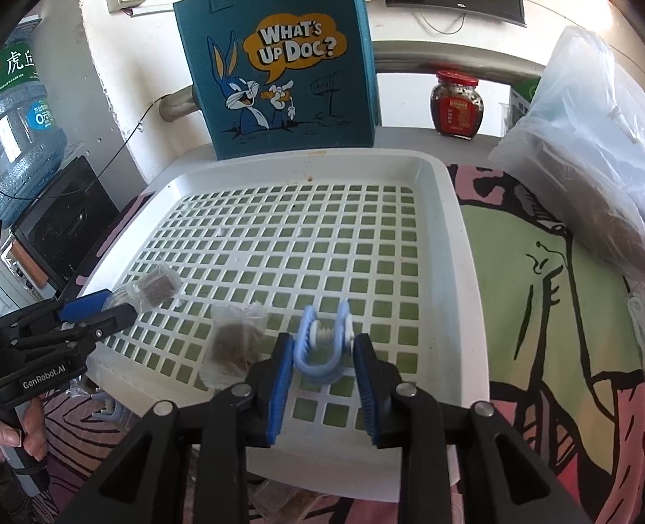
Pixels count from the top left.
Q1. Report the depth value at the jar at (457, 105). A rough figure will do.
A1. 29 centimetres

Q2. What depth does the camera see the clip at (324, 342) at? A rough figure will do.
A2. 13 centimetres

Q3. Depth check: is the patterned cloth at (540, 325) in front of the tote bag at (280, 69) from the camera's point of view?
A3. yep

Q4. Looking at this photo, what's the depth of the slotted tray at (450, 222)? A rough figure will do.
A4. 15 centimetres

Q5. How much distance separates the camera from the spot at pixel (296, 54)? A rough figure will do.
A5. 26 centimetres

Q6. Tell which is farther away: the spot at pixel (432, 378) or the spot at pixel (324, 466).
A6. the spot at pixel (432, 378)

